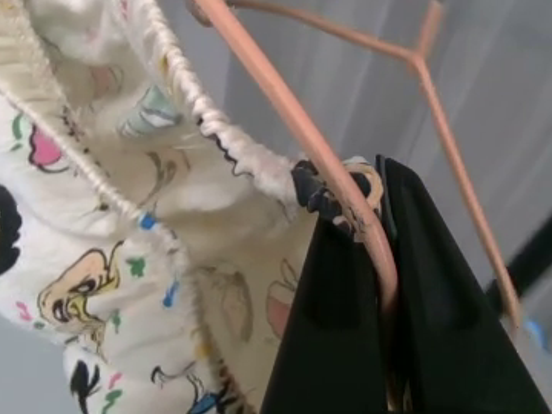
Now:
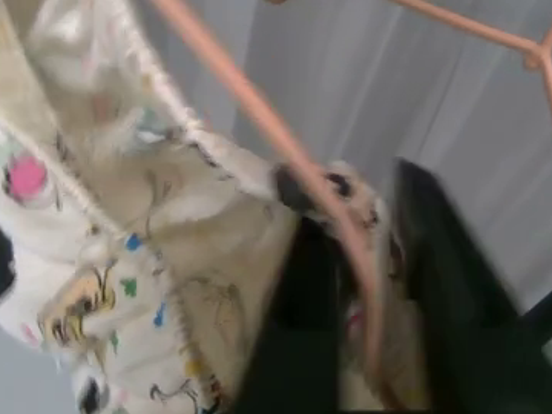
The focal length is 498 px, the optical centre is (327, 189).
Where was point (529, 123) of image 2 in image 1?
[514, 125]
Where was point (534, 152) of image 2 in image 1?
[520, 153]
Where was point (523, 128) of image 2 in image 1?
[508, 130]
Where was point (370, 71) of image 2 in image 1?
[353, 80]
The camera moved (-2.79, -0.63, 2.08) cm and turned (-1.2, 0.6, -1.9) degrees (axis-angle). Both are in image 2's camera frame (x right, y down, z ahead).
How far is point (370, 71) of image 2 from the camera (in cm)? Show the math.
Match in image 1: (353, 80)
Lens distortion: small
Corrected for the turn = (353, 80) rotated by (1.2, -0.6, 1.9) degrees = (352, 70)
Shift in x = 352 - 370 = -18 px
Pixels from centre = 352 - 327 = 25 px
Depth = (focal length · move right - pixels from centre · move ahead) / shift = (498 · (-2.79) - 25 · 2.08) / (-18) = (-1389.42 - 52) / (-18) = -1441.42 / (-18) = 80.1 cm
